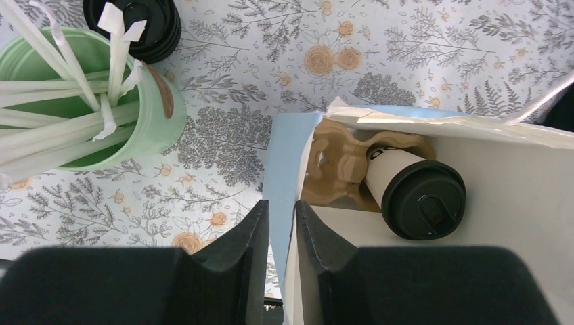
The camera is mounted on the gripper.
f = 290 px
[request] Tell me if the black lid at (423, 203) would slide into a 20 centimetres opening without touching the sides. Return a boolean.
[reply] true
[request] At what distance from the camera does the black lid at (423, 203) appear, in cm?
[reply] 27.9 centimetres
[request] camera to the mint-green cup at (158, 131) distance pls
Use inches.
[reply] 10.8 inches
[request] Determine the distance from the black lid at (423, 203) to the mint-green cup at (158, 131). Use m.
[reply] 0.262 metres
